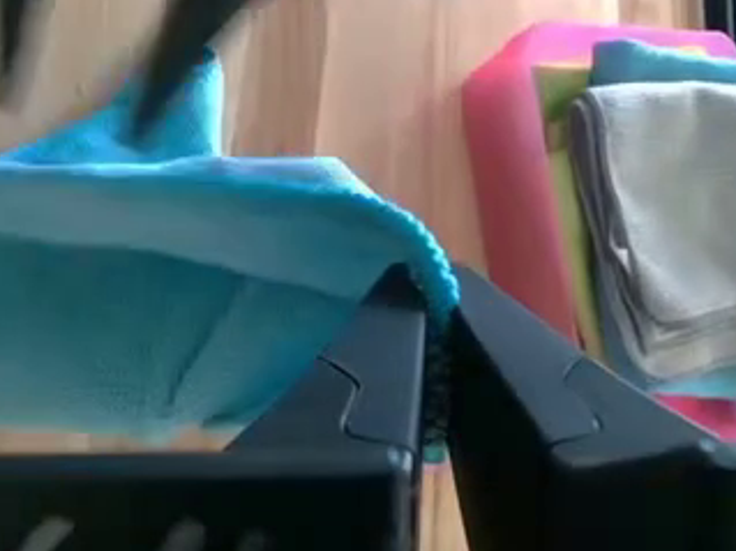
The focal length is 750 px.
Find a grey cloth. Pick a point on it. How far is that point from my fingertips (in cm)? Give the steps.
Where the fingertips would meet: pixel (428, 296), depth ≈ 10.9 cm
Grey cloth: pixel (702, 155), depth ≈ 41.1 cm
Ahead = object depth − fingertip depth = 41.1 − 10.9 = 30.2 cm
Right of the fingertips ≈ 18.1 cm
Down from the fingertips ≈ -2.6 cm
Total distance = √(ahead² + right² + down²) = √(30.2² + 18.1² + (-2.6)²) = 35.3 cm
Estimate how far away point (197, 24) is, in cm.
19.8
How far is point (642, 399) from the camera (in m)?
0.066
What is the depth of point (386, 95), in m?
0.422
